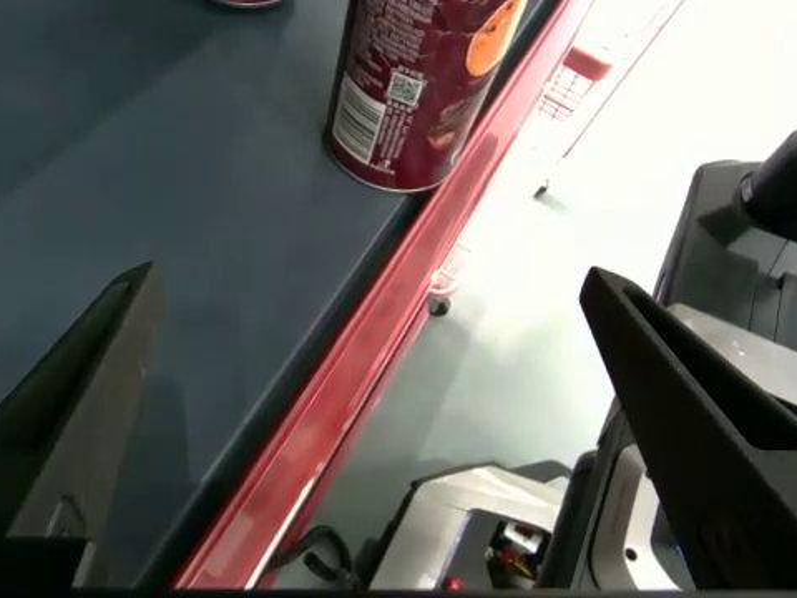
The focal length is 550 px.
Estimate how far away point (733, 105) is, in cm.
174.7
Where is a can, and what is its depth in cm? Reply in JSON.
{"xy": [425, 47], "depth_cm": 19.3}
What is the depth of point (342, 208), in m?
0.24
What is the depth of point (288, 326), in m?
0.21
